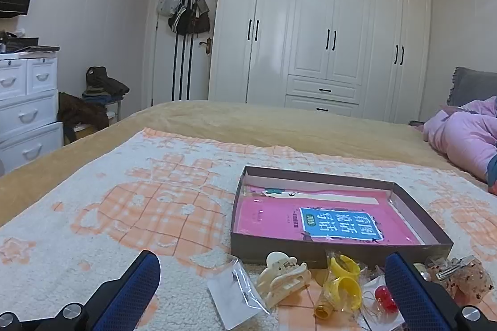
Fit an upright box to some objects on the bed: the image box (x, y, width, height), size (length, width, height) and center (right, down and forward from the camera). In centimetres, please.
- clear plastic packet: [207, 258, 63, 72], [6.6, 3.2, 2.5], [-1.6, 11.6, 23.0] cm
- clear plastic packet: [314, 252, 54, 68], [6.9, 4.7, 2.8], [9.2, 12.1, 24.0] cm

